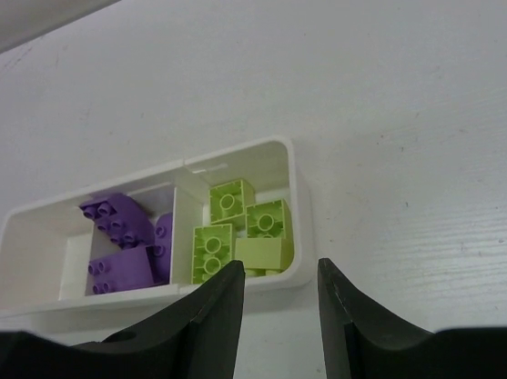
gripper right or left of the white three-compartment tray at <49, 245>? Right.
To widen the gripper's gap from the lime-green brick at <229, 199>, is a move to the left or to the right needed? Right.
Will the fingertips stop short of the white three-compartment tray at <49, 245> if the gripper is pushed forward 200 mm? No.
